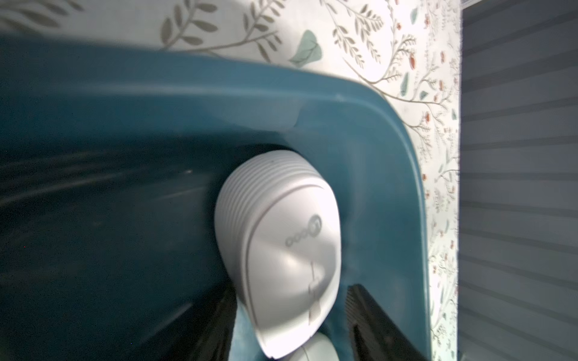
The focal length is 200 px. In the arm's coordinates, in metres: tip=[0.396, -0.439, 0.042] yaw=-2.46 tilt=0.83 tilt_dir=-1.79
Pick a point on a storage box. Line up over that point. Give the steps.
Storage box: at (390, 156)
Where the gripper would land: (287, 294)
Error right in the picture ≈ 0.026 m
Error up in the picture ≈ 0.060 m
Picture right, in the arm's axes = (cos(yaw), sin(yaw)) = (cos(-2.46), sin(-2.46)) = (-0.777, -0.630)
Picture up, in the arm's axes = (-sin(yaw), cos(yaw)) = (0.630, -0.777)
Move = error right · picture right + error up · picture up = 0.026 · (-0.777, -0.630) + 0.060 · (0.630, -0.777) = (0.018, -0.063) m
Goal = tip + move = (0.396, -0.439) + (0.018, -0.063) = (0.414, -0.502) m
Distance to move = √(0.018² + (-0.063)²) = 0.066 m
Lined up already (within 0.02 m)? 0.066 ≥ 0.02, so no
